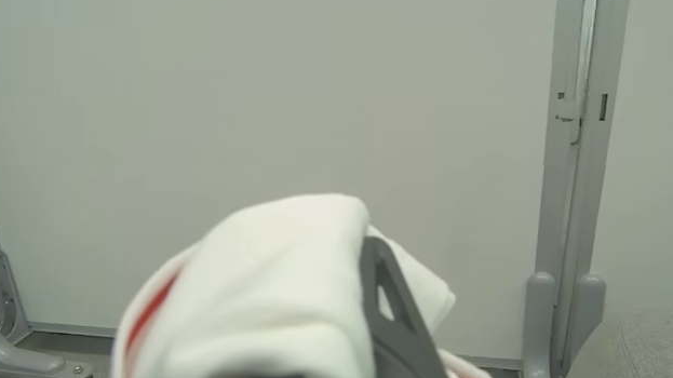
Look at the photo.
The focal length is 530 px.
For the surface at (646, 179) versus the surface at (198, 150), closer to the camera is the surface at (646, 179).
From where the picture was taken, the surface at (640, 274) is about 746 millimetres away.
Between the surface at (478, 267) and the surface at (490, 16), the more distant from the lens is the surface at (478, 267).
